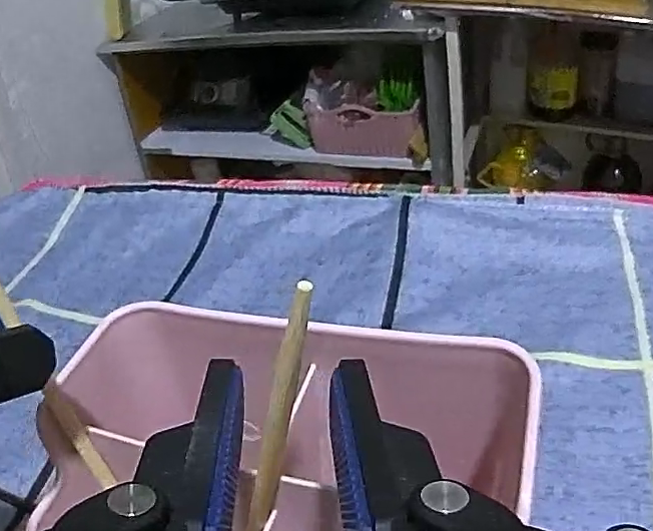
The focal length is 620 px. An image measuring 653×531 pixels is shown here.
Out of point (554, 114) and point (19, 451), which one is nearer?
point (19, 451)

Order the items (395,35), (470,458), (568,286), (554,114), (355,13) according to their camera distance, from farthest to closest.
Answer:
(554,114)
(355,13)
(395,35)
(568,286)
(470,458)

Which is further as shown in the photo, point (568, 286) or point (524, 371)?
point (568, 286)

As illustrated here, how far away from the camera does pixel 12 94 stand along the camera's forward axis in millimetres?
1058

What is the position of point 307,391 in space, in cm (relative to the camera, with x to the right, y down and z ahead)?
(-0.6, 4.2, 20.4)

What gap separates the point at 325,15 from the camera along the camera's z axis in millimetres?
1086

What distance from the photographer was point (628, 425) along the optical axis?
301 mm

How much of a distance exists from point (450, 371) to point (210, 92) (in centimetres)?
127.4

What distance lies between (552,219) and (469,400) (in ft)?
0.947

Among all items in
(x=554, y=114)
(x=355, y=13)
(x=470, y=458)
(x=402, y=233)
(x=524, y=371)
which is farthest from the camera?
(x=554, y=114)

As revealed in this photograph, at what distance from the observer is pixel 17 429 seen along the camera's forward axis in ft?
1.137

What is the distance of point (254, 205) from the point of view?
51.2cm

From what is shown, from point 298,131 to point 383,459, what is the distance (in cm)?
120.5

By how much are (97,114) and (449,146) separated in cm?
76.6

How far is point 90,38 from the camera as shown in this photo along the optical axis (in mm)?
1200

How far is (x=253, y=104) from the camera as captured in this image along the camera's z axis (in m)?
1.339

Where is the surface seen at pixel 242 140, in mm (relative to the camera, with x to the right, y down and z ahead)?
(-182, -273, 1326)

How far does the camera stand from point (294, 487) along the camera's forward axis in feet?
0.561

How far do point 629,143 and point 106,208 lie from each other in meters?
1.233

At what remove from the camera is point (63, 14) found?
111.5 cm

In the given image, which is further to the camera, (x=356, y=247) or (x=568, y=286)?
(x=356, y=247)

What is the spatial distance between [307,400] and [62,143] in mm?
1188

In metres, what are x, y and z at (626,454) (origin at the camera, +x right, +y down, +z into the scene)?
(0.159, 0.101, 0.287)
